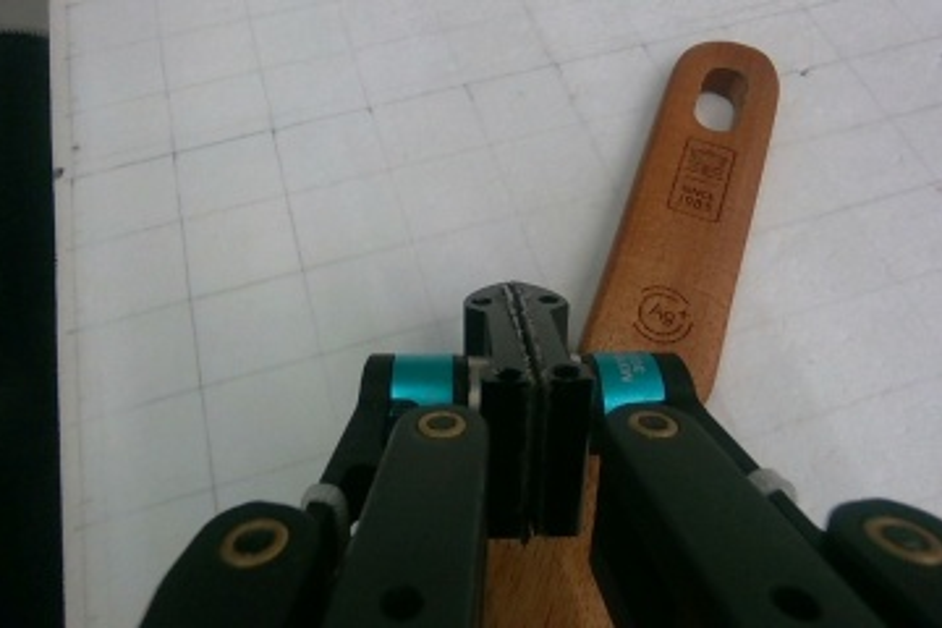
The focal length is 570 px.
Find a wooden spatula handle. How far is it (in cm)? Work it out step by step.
Pixel: (673, 262)
Endpoints: (631, 191), (747, 230)
Size in the image = √((747 - 631)² + (230 - 191)²) = 122 px
True size ≈ 2.5 cm
Depth = focal length × true size / size in the image = 570 × 2.5 / 122 = 11.7 cm
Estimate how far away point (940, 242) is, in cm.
11.9
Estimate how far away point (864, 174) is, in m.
0.126
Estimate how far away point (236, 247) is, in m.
0.121
